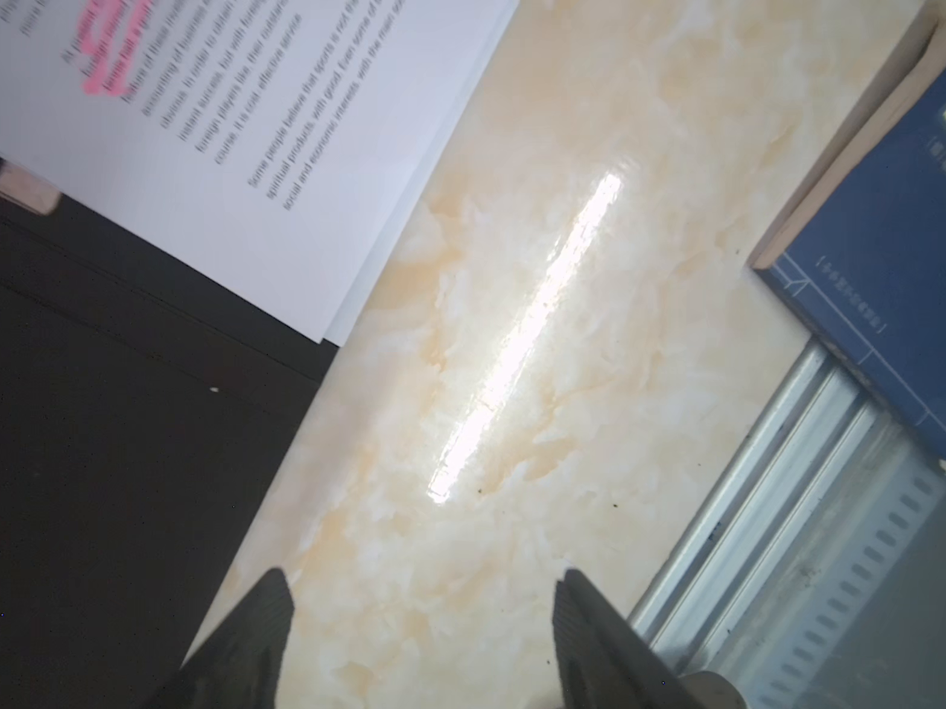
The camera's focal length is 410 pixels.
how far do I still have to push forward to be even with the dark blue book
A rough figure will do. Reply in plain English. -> Looks like 4 inches.
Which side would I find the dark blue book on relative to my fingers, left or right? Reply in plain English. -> From what I can see, right.
